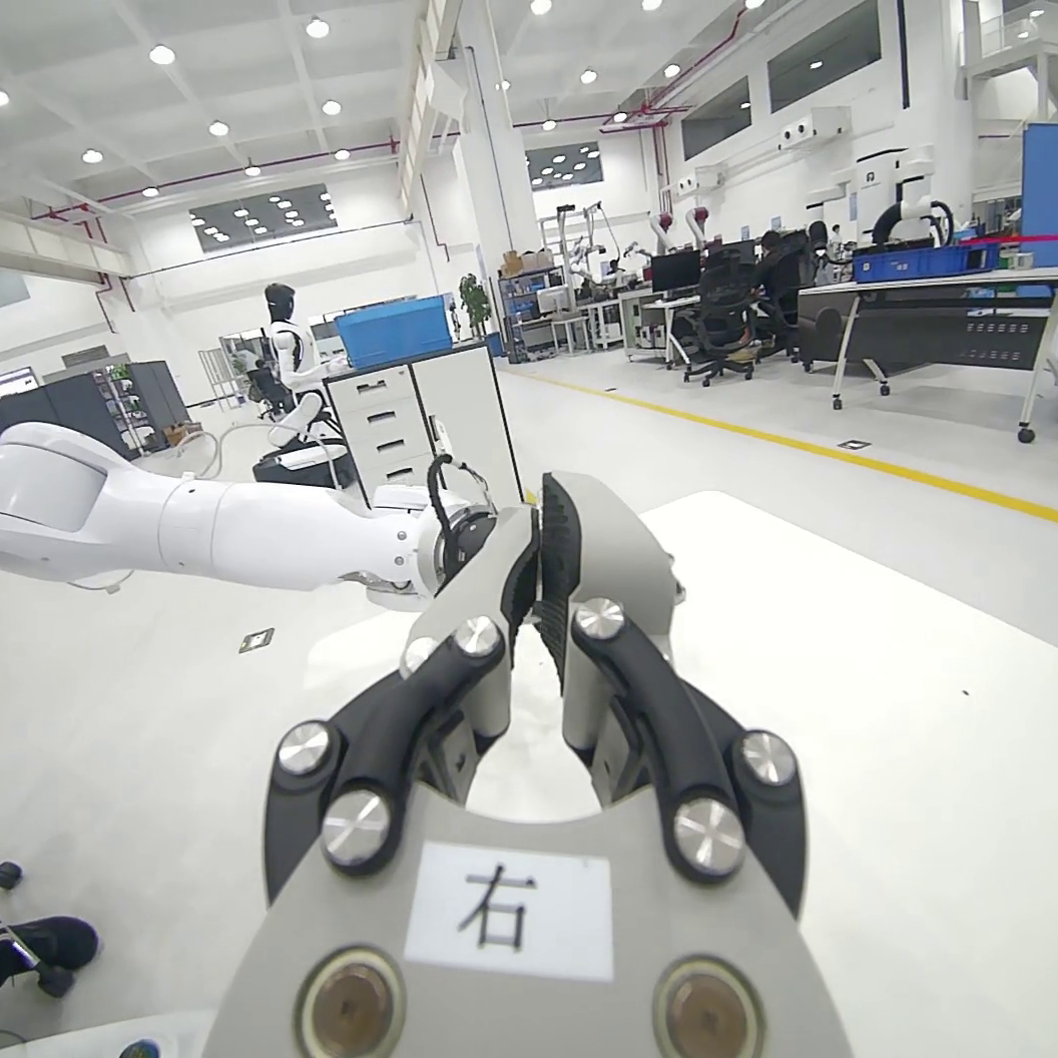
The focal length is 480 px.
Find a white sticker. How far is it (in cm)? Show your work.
Location: (554, 894)
Edges: (414, 903), (613, 921)
Span in pixels = √((613 − 414)² + (921 − 903)²) = 200 px
True span ≈ 2.5 cm
Depth = focal length × true span ÷ span in pixels = 480 × 2.5 ÷ 200 = 6.0 cm
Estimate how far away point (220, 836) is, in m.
1.129
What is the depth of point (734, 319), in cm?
412.9
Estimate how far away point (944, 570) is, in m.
1.415
